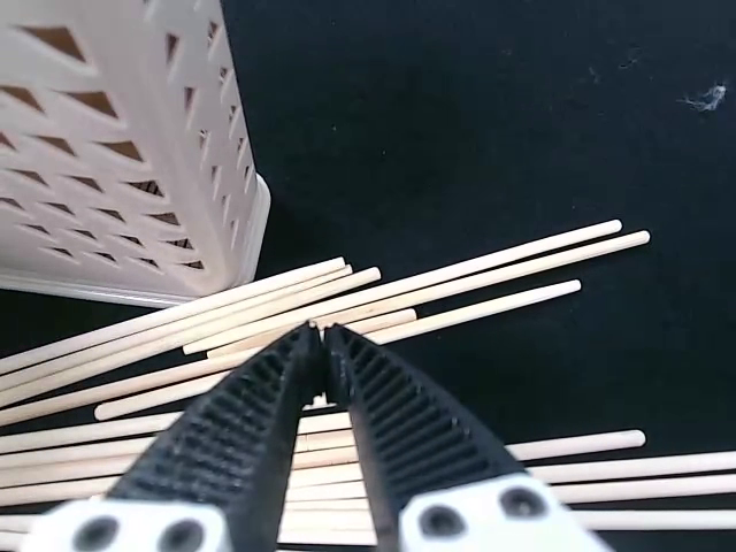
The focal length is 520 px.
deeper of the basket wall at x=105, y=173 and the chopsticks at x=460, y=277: The chopsticks
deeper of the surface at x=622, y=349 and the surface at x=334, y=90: The surface at x=334, y=90
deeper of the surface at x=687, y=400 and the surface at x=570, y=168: The surface at x=570, y=168
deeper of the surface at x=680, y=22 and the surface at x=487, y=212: The surface at x=680, y=22
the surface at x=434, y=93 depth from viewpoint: 26.6 cm
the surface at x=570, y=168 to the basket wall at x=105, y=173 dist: 19.5 cm
